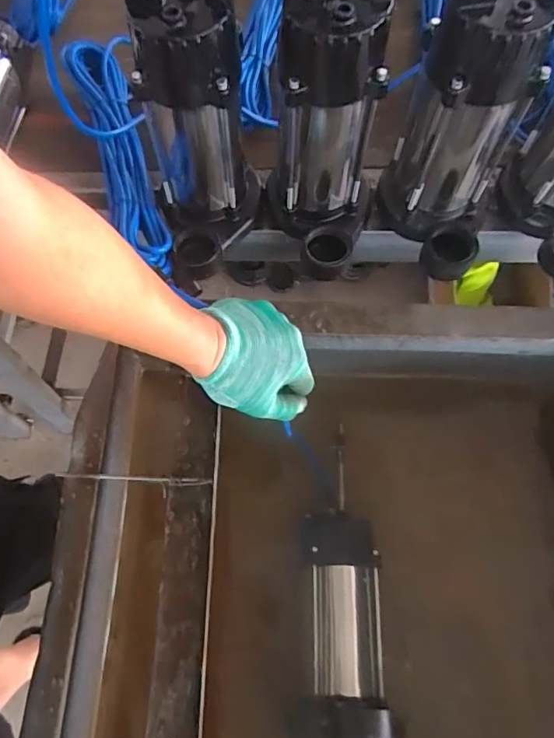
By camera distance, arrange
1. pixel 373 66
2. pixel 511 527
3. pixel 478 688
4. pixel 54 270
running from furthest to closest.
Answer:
1. pixel 511 527
2. pixel 478 688
3. pixel 373 66
4. pixel 54 270

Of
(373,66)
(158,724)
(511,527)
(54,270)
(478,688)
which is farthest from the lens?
(511,527)

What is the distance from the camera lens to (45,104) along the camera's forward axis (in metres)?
0.702

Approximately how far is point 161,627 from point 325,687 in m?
0.204

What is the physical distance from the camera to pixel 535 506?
1.952 feet

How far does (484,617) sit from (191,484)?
374 millimetres

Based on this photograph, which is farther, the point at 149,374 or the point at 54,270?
the point at 149,374

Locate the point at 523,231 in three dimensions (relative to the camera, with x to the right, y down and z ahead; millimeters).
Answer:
(280, -155, 600)

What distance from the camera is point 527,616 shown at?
0.555 meters

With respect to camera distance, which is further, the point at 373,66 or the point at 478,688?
the point at 478,688

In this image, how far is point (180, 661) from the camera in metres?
0.419

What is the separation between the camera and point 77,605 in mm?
427

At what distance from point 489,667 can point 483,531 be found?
14.6 centimetres

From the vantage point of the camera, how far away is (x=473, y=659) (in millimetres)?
546

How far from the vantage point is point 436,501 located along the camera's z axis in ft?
2.047

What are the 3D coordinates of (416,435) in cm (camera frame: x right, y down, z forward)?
(17.7, 8.8, 64.7)

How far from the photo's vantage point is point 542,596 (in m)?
0.559

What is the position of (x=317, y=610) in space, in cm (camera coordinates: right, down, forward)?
(4.5, 27.5, 55.0)

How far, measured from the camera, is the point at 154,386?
66.0 centimetres

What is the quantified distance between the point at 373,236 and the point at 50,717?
0.594 m

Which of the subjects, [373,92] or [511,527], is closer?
[373,92]

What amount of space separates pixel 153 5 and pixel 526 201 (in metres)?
0.446

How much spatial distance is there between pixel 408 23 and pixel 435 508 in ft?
2.296
